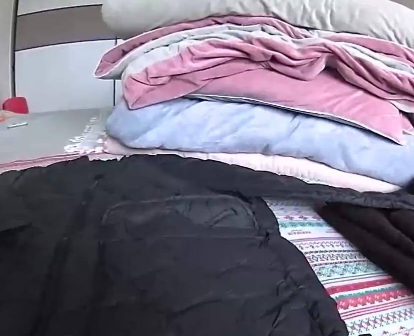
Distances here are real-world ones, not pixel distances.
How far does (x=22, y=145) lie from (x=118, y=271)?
854 mm

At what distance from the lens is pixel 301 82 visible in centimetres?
66.4

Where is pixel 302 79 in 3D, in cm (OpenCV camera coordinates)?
(20.8, -20.9, 66.2)

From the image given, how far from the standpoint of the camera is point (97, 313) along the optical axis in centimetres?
25.6

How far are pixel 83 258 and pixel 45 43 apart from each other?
7.816 feet

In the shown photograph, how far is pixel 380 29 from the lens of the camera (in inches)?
23.32

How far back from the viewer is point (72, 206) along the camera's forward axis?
1.569 feet

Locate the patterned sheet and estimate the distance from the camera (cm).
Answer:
[370, 297], 33.3 cm

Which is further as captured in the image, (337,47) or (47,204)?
(337,47)

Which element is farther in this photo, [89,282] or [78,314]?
[89,282]

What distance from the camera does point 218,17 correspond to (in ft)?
2.272

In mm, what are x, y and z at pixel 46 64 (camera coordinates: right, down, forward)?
(-1255, -905, 2146)

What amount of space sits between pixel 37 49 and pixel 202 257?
96.56 inches

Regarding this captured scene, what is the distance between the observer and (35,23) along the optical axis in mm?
2012

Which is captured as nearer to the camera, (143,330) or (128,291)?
(143,330)

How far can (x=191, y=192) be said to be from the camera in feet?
1.674

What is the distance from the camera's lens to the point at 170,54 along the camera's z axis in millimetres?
703

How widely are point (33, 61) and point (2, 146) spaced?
1.548 m
